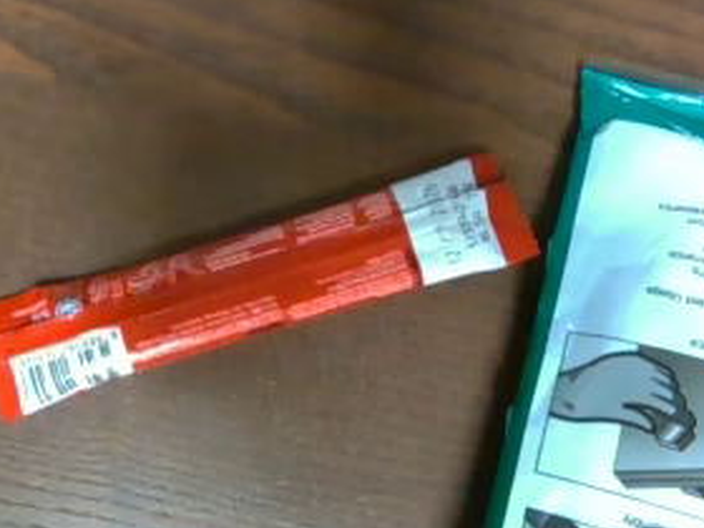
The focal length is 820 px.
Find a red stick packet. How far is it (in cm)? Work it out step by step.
Position in the image: (91, 330)
Endpoints: (239, 237), (267, 328)
Apparent size = sqrt((267 - 239)^2 + (328 - 237)^2) = 95 px
True size: about 2.7 cm
Depth = focal length * true size / apparent size = 820 * 2.7 / 95 = 23.3 cm
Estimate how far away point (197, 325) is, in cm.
22.4
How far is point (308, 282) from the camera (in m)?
0.226
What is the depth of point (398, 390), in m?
0.235
